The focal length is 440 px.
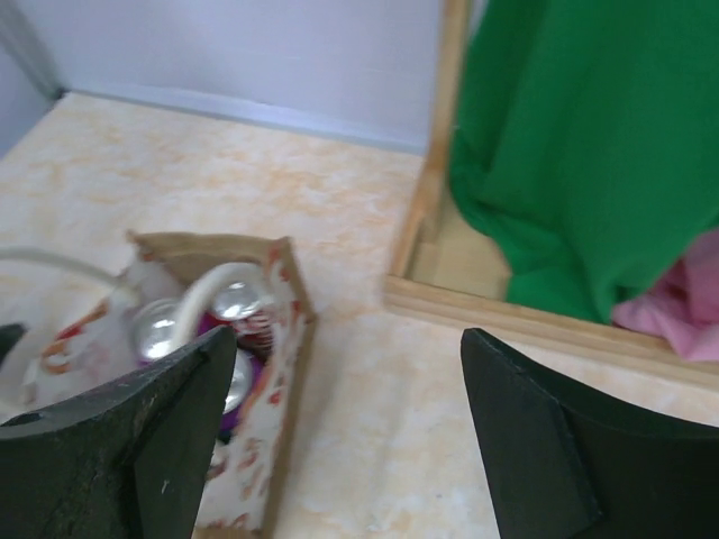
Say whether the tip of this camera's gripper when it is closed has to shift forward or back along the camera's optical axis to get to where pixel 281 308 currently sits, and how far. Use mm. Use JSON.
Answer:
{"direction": "forward", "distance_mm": 206}

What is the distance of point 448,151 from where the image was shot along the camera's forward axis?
398 mm

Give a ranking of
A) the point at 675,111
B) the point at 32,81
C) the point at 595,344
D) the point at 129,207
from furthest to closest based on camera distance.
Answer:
the point at 32,81
the point at 129,207
the point at 595,344
the point at 675,111

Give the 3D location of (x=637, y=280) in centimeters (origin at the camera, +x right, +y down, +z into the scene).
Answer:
(21.2, 0.5, 33.2)

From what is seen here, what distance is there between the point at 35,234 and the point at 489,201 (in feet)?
1.850

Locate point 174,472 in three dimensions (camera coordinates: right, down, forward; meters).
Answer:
(-0.043, 0.046, 0.101)

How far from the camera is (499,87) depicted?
39.4 cm

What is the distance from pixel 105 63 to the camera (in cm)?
68.4

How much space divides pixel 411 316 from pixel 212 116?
43.8 centimetres

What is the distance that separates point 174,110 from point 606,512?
29.12 inches

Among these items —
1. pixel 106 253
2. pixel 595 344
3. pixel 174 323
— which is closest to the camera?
pixel 174 323

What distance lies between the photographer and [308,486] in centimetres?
38.9

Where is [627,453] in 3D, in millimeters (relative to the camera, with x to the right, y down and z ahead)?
(38, 25, 61)

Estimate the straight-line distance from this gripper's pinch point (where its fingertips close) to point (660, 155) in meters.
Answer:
0.231

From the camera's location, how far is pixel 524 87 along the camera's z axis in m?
0.358

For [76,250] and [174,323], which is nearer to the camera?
[174,323]

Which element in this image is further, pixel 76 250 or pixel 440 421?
pixel 76 250

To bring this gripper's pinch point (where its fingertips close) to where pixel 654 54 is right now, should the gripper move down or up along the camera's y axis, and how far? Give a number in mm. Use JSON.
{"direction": "up", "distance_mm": 143}

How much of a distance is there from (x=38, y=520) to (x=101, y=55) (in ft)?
2.619

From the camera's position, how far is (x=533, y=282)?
444mm

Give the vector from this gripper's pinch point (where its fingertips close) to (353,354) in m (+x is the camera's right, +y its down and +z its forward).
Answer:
(-0.002, 0.063, 0.303)

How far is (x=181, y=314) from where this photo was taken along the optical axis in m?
0.353

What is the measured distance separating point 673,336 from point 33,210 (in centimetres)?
74.3

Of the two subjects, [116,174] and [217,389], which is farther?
[116,174]

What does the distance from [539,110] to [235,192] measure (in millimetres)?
379

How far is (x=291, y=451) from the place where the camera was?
405 millimetres

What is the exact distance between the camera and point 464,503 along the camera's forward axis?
0.376 meters
